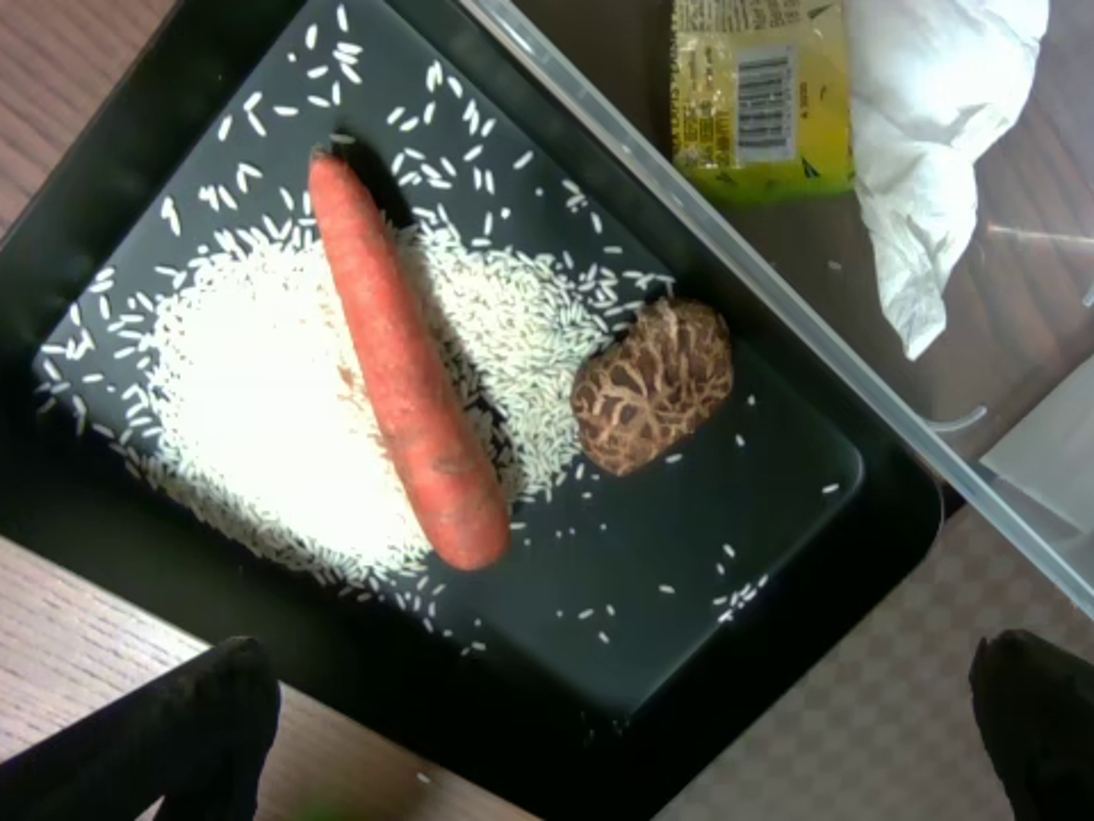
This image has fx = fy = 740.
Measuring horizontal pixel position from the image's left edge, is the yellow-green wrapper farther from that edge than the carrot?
yes
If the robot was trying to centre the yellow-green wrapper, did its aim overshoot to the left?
yes
